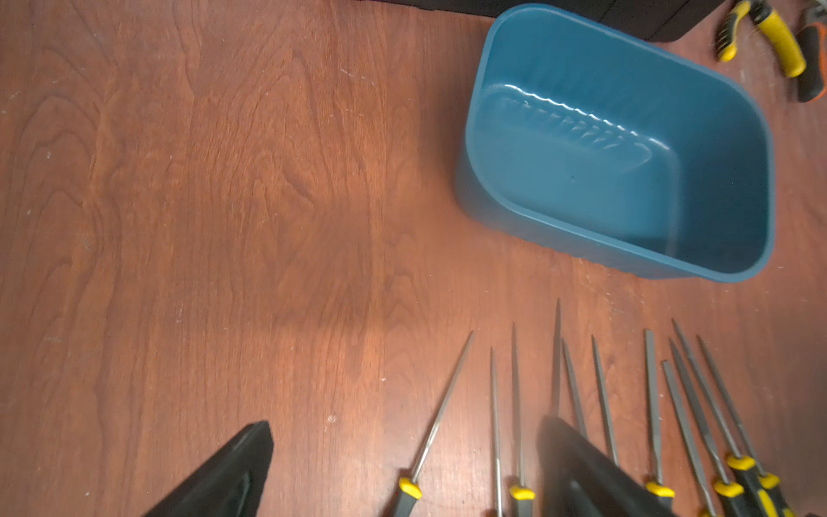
Seen from the wrist camera, the storage box @ [617, 147] is offset from the fingertips by 20.7 centimeters to the right.
The forward offset of the storage box @ [617, 147] from the gripper's fingertips along the gripper's axis is 24.0 centimeters.
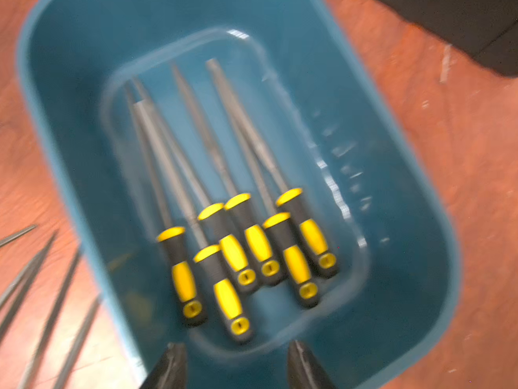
Seen from the wrist camera, the storage box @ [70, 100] is offset from the fingertips by 11.3 centimeters to the left.
The forward offset of the storage box from the gripper's fingertips along the gripper's axis is 11.9 centimeters.
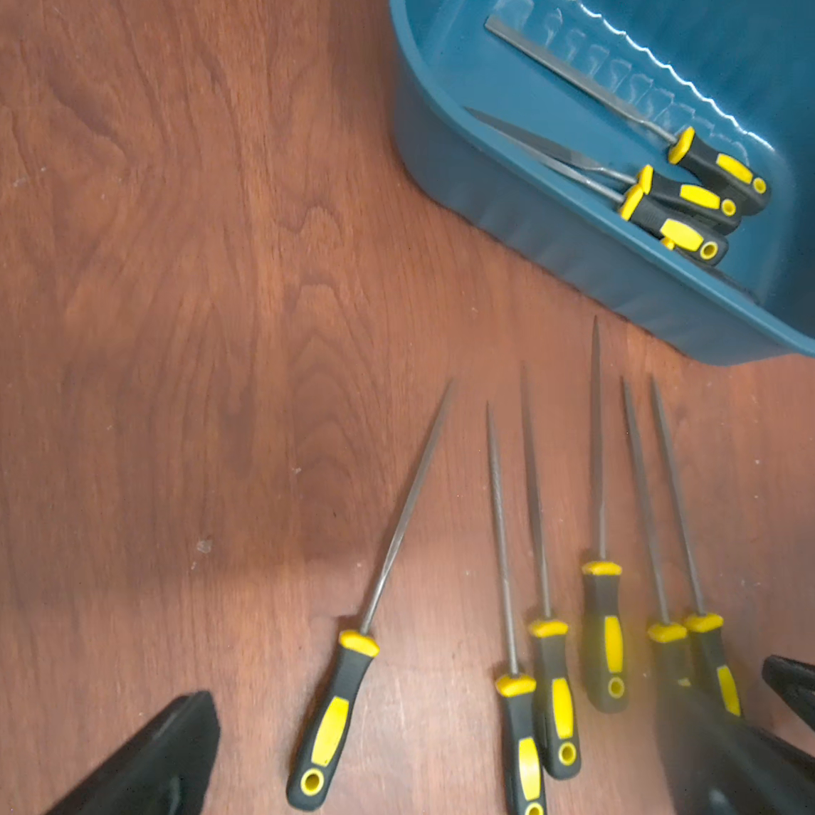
Seen from the wrist camera, the lone file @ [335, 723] is offset from the fingertips by 4.2 centimeters to the left.
The forward offset of the lone file from the gripper's fingertips along the gripper's axis is 5.6 centimeters.
